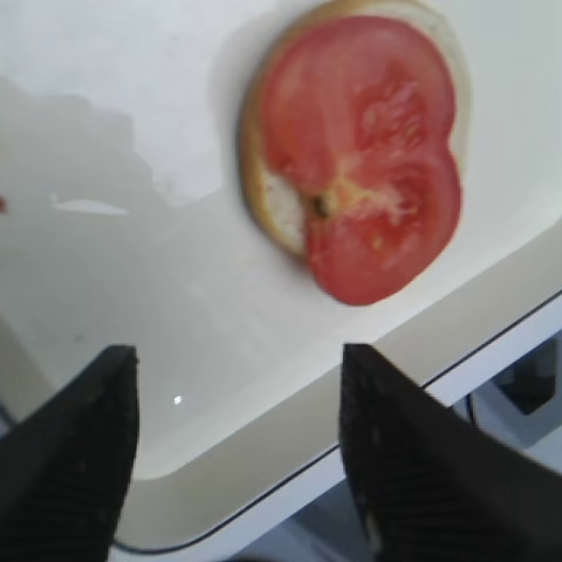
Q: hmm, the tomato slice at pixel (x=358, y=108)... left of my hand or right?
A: right
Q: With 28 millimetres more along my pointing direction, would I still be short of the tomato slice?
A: yes
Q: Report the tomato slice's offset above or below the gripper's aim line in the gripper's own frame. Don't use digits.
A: up by fifty millimetres
